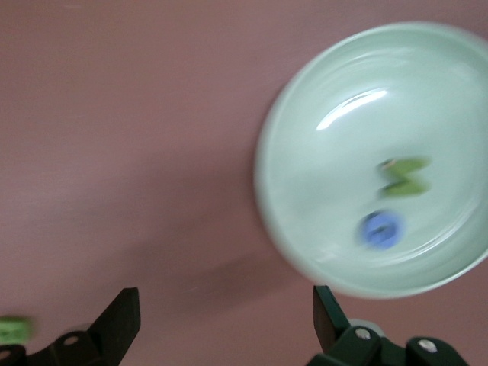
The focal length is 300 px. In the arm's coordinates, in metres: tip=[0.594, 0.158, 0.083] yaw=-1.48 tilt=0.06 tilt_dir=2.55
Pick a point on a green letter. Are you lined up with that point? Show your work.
Green letter: pixel (403, 177)
Spot straight below the gripper: (235, 238)
Error right in the image ≈ 0.134 m
Error up in the image ≈ 0.052 m
Image right, in the arm's axes = (cos(yaw), sin(yaw)) = (cos(-1.48), sin(-1.48)) = (0.091, -0.996)
Image up, in the arm's axes = (-sin(yaw), cos(yaw)) = (0.996, 0.091)
Move = error right × image right + error up × image up = 0.134 × (0.091, -0.996) + 0.052 × (0.996, 0.091) = (0.064, -0.129) m
Goal = tip + move = (0.594, 0.158) + (0.064, -0.129) = (0.658, 0.029) m
Distance to move = √(0.064² + (-0.129)²) = 0.144 m
Lined up (within 0.02 m)? 0.144 ≥ 0.02, so no
